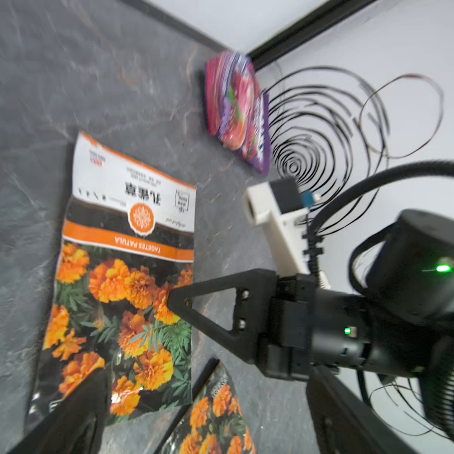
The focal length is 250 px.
Query: Would moving the gripper 40 mm in its pointing direction leave it still before the leafy packet located at (126, 256)? True or false?
Result: true
Query: quick check: the leafy packet located at (126, 256) left or right of the tool tip
Result: left
